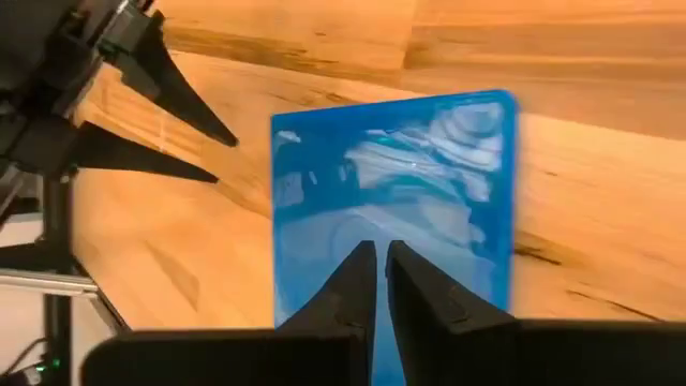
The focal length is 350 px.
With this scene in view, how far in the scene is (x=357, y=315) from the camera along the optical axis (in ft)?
0.199

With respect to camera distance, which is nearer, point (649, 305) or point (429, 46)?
point (649, 305)

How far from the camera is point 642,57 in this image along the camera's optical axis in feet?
0.366

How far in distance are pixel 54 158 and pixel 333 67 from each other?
0.456ft

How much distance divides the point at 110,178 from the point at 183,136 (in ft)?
0.608

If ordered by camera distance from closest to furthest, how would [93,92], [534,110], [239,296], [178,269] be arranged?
[534,110] → [239,296] → [178,269] → [93,92]

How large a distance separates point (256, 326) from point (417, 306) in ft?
0.685

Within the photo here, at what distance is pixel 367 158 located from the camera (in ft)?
0.572

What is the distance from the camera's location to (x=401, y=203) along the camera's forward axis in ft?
0.538

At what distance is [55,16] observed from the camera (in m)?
0.142

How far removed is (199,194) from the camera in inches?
11.20

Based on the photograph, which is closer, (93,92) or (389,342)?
(389,342)

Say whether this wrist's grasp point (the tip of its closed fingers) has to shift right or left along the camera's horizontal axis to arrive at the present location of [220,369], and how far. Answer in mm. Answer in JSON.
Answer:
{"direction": "left", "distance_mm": 24}

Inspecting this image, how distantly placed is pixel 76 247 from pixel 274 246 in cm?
46.4

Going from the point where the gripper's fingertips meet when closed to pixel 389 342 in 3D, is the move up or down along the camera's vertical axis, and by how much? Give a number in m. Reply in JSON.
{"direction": "down", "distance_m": 0.056}

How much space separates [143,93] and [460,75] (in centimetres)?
16.2

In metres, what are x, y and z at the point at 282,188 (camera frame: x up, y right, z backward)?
(0.004, -0.041, -0.214)

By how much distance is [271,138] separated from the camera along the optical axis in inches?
8.66

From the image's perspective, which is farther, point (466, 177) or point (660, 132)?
point (466, 177)

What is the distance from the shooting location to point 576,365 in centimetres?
3.4

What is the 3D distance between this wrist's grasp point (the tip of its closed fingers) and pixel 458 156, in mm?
62

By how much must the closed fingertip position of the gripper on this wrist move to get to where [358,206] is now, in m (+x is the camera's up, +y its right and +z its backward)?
(0.012, -0.005, -0.070)

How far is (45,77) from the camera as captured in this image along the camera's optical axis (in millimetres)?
153

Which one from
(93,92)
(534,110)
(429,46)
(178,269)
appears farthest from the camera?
(93,92)

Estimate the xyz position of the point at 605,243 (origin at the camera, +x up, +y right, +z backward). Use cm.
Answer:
(-1.8, 9.1, -12.1)

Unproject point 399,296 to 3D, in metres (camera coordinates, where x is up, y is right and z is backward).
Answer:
(-0.025, 0.012, -0.084)
